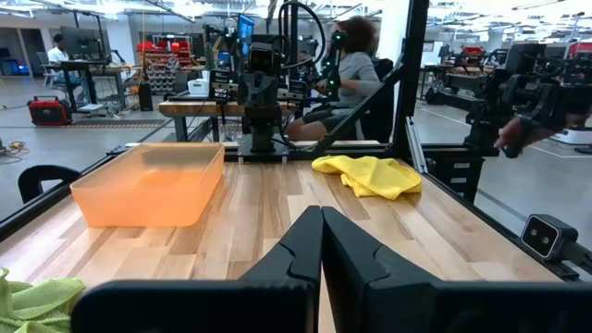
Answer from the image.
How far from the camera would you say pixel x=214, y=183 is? 0.58 m
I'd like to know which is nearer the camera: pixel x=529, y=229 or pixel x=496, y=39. pixel x=529, y=229
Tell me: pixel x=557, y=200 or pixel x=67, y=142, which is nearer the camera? pixel x=557, y=200
